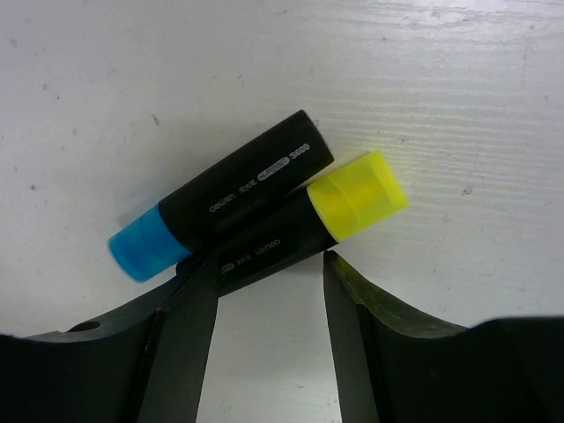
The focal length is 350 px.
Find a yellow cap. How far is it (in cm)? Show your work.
Location: (352, 198)
Endpoints: (319, 215), (395, 176)
Apparent span = √((395 − 319)² + (215 − 176)²) = 85 px
Actual span ≈ 3.3 cm
Distance = focal length × actual span / apparent span = 350 × 3.3 / 85 = 13.6 cm
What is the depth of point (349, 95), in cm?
13.6
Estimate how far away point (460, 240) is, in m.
0.150
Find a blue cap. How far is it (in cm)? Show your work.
Location: (148, 245)
Endpoints: (130, 224), (163, 270)
Apparent span = √((163 − 130)² + (270 − 224)²) = 57 px
Actual span ≈ 2.5 cm
Distance = focal length × actual span / apparent span = 350 × 2.5 / 57 = 15.4 cm
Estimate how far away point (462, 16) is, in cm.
12.3
